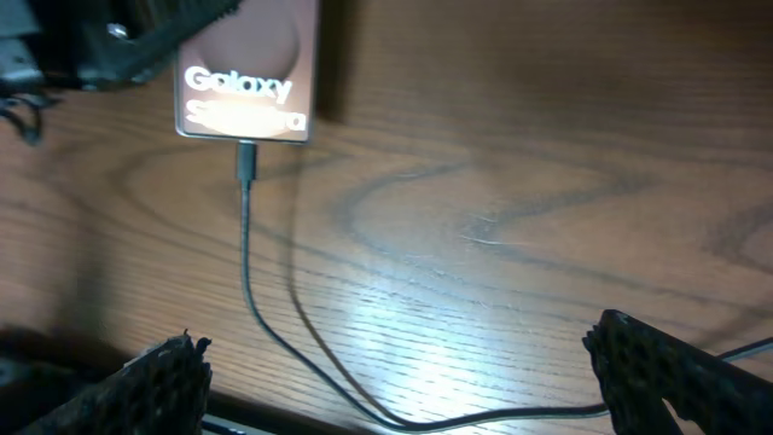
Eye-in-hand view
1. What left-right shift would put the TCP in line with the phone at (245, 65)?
8.1cm left
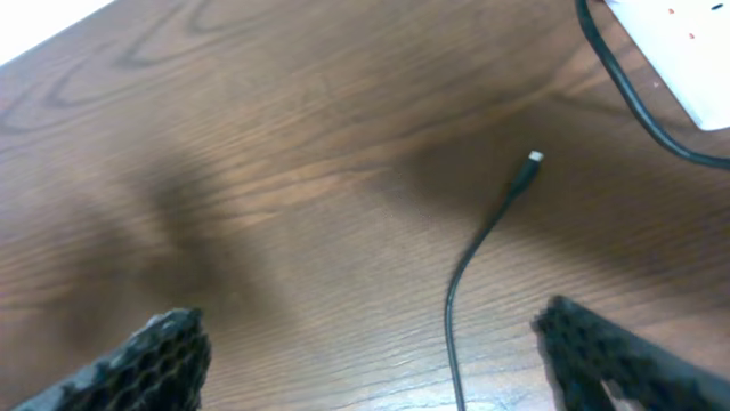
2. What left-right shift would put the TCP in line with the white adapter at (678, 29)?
20.6cm right
